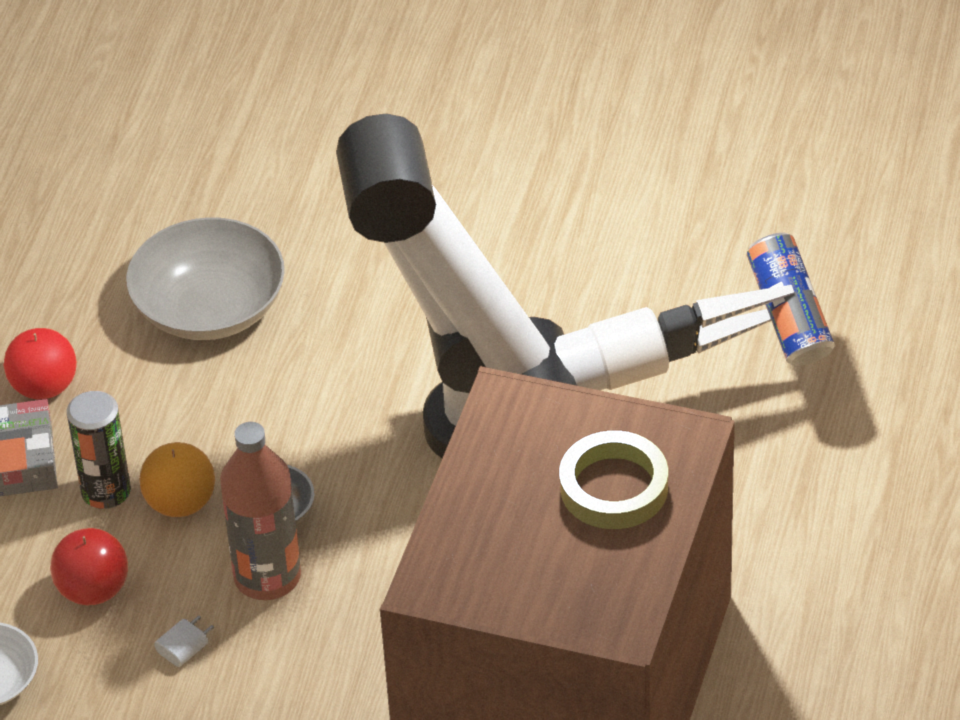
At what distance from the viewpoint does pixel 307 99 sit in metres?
4.307

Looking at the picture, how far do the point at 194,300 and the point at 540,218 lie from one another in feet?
1.314

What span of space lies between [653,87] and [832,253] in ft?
1.100

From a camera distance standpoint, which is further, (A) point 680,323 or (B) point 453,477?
(A) point 680,323

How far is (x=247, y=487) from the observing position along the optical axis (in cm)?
368.2

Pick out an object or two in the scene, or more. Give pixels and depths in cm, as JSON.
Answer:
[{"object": "can", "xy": [795, 309], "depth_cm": 384.5}, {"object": "charger", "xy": [182, 641], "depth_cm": 374.1}]

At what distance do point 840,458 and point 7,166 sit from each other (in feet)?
3.403

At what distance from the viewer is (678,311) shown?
12.529 feet

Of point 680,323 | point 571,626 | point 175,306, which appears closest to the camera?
point 571,626

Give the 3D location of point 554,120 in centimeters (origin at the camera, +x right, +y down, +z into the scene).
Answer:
(8.6, -27.6, 426.7)

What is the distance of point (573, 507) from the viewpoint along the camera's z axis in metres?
3.500

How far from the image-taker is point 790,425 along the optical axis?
393.5cm

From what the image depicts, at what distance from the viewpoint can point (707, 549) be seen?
140.75 inches

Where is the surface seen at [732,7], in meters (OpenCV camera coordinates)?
(0.299, -0.417, 4.388)

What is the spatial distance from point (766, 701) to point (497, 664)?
36.5 centimetres

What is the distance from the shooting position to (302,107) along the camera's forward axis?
429.8 cm

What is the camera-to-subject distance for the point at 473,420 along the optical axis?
3.595 meters

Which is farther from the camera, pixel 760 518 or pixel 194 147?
pixel 194 147
